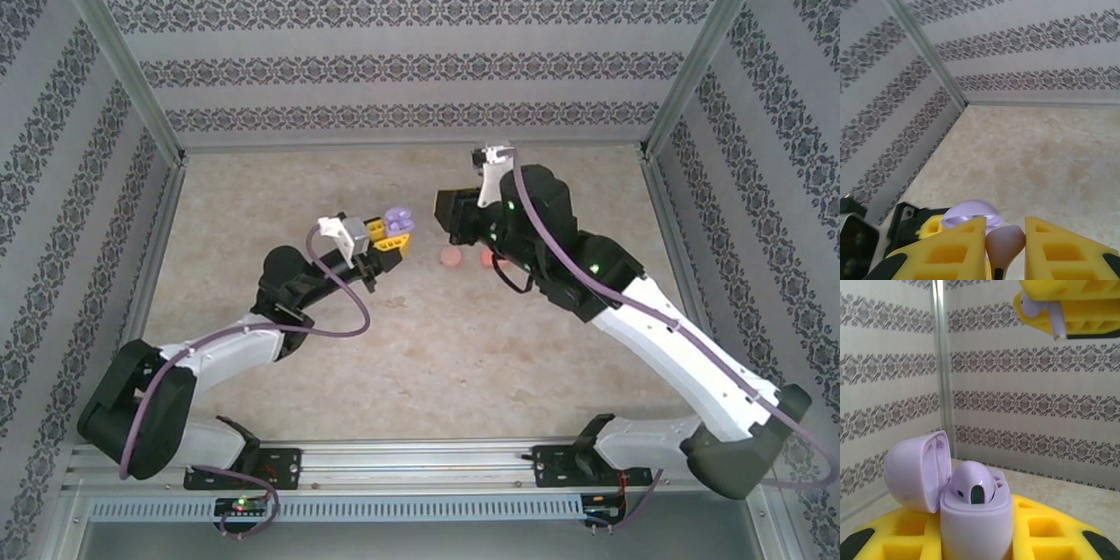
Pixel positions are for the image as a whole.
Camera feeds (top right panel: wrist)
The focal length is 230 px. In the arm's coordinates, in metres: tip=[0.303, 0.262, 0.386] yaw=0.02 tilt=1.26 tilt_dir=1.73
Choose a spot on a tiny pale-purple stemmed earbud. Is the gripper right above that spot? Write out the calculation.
Tiny pale-purple stemmed earbud: at (1004, 244)
Spot straight below the gripper: (1006, 229)
Offset right in the picture: about 0.000 m
Offset up in the picture: about -0.006 m
Picture right, in the arm's axes = (cos(yaw), sin(yaw)) = (cos(0.02), sin(0.02)) = (1.000, 0.020)
Picture up, in the arm's axes = (-sin(yaw), cos(yaw)) = (-0.020, 1.000)
Move = offset right * picture right + offset up * picture up = 0.000 * (1.000, 0.020) + (-0.006) * (-0.020, 1.000) = (0.000, -0.006) m
New position = tip + move = (0.303, 0.262) + (0.000, -0.006) = (0.303, 0.256) m
Distance to move = sqrt(0.000^2 + (-0.006)^2) = 0.006 m
Lined up (within 0.02 m)? 0.006 < 0.02, so yes
